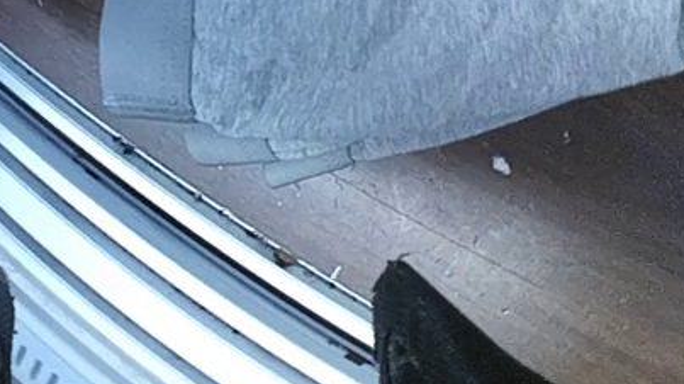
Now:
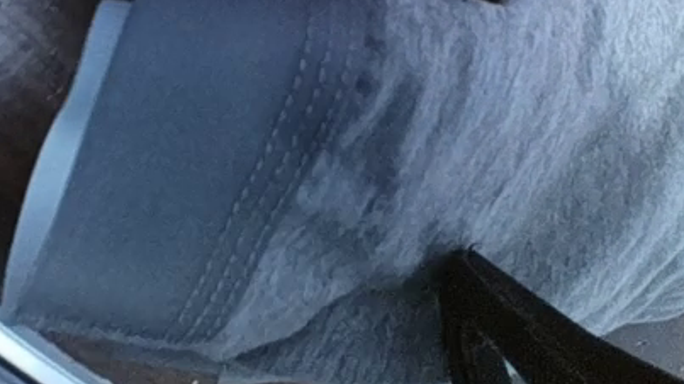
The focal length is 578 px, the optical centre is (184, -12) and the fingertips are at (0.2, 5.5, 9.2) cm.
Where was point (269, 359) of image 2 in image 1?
[229, 121]
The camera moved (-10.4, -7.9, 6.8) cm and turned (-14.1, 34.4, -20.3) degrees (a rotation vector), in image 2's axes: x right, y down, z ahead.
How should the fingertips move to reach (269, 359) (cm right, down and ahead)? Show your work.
Same point in image 1: (229, 121)
Lens distortion: too large to triangulate
Estimated depth ~ 8.4 cm
Right of the camera ~ 1.4 cm
Down from the camera ~ 6.3 cm
From the fingertips = (right, down, depth) - fingertips = (1.4, 6.3, 8.4) - (0.2, 5.5, 9.2) = (1.2, 0.8, -0.8) cm
Between the fingers? yes
